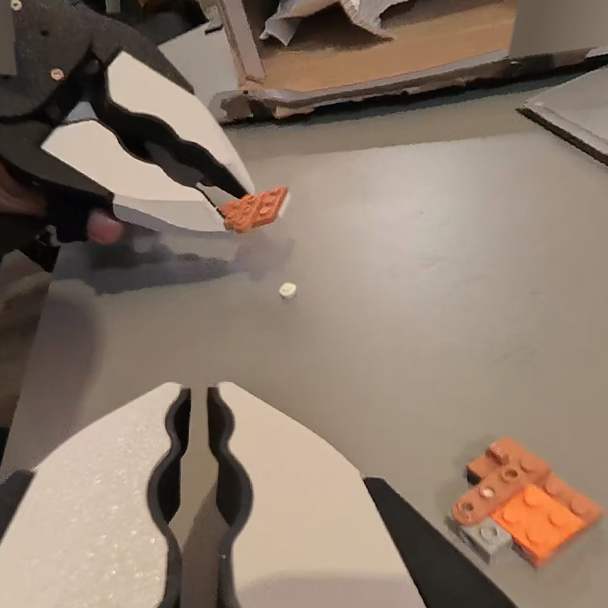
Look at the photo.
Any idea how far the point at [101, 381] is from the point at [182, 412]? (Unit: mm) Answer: 160 millimetres
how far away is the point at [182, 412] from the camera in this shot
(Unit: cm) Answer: 11.4 centimetres
